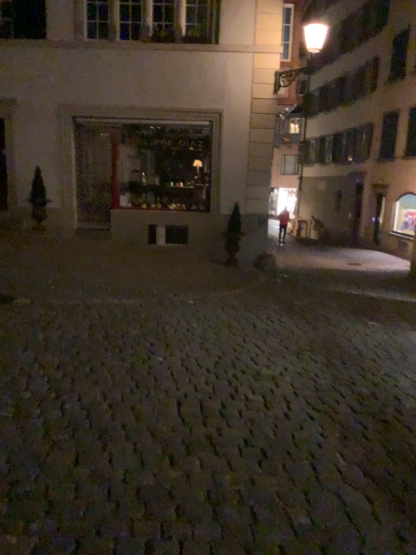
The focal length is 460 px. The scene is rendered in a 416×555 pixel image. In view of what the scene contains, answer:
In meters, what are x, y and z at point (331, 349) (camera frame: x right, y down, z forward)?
(1.27, 0.79, 4.69)

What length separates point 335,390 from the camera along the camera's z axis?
3648mm

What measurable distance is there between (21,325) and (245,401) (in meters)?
2.45

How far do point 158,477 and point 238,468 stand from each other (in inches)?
17.2

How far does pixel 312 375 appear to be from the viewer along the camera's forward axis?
12.9ft

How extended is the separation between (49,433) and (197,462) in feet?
2.78

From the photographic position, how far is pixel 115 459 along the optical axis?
2.39 meters

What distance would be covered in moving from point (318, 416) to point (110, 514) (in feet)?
5.48

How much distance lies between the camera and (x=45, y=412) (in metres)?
2.83

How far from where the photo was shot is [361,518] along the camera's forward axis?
2.12 meters

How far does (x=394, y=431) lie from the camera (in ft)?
9.98

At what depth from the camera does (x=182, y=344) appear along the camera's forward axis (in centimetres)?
443

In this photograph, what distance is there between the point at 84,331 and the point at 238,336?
5.18 feet

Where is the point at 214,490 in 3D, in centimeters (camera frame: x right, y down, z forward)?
(4, 106, 222)

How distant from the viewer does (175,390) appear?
3375 mm

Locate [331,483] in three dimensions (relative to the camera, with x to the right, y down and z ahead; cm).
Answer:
(65, 110, 239)

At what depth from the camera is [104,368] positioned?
3.63 meters
